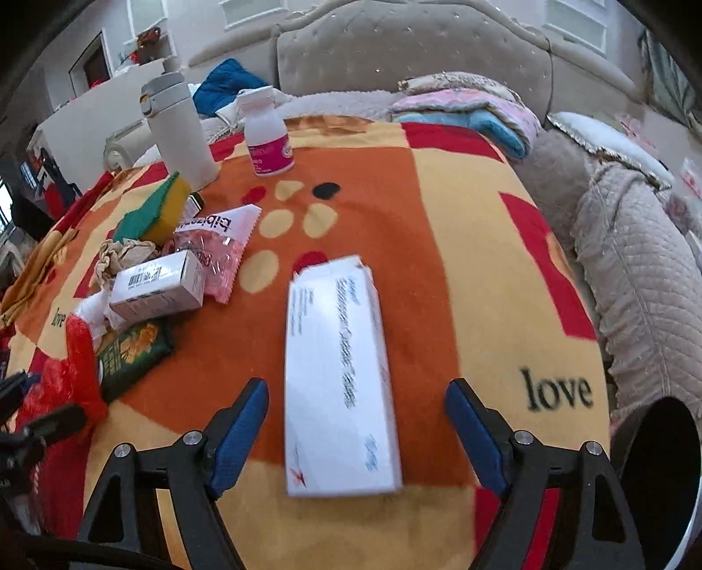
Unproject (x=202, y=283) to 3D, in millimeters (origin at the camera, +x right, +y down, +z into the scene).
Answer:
(-98, -18, 157)

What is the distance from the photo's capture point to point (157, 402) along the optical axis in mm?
132

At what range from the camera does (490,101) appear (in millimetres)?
543

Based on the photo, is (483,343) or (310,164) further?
(310,164)

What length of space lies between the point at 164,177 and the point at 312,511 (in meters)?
0.520

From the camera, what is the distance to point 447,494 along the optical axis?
92 millimetres

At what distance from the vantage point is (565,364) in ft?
0.403

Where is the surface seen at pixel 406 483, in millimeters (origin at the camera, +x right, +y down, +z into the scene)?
(23, 74, 98)

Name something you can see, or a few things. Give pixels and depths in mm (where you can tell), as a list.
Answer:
- pink-labelled bottle (268, 136): 236 mm
- white thermos (180, 127): 213 mm
- black bin (658, 474)
- long white tablet box (338, 373): 111 mm
- pink bibizan packet (220, 246): 166 mm
- padded headboard (413, 53)

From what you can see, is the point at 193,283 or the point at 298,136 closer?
the point at 193,283

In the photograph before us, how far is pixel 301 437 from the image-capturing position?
99 mm

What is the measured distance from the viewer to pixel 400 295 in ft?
0.510

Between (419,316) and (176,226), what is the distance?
193 mm

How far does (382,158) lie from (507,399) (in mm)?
271

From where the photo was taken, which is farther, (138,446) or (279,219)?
(279,219)

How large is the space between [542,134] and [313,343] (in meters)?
1.088

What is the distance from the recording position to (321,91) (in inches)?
42.40

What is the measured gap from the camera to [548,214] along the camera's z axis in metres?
0.769
